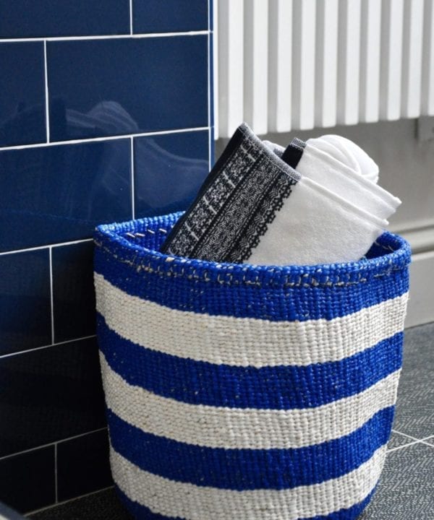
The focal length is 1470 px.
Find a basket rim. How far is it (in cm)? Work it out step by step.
Location: (246, 270)
Edge pixels: (96, 244), (404, 268)
Size in pixels = √((404 − 96)² + (268 − 244)²) = 309 px
Real size ≈ 27.6 cm
Distance from the camera = focal length × real size / size in pixels = 1470 × 27.6 / 309 = 131.3 cm
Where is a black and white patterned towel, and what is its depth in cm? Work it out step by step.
Location: (274, 210)
Edge pixels: (189, 208), (383, 217)
Size in pixels = √((383 − 189)² + (217 − 208)²) = 194 px
Real size ≈ 17.8 cm
Distance from the camera = focal length × real size / size in pixels = 1470 × 17.8 / 194 = 134.9 cm
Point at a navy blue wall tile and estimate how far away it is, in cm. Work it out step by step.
Location: (126, 85)
Edge pixels: (50, 94), (206, 78)
Size in pixels = √((206 − 50)² + (94 − 78)²) = 157 px
Real size ≈ 15.6 cm
Distance from the camera = focal length × real size / size in pixels = 1470 × 15.6 / 157 = 146.1 cm
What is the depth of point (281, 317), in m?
1.290
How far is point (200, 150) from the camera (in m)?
1.540
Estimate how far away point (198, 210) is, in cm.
138.8
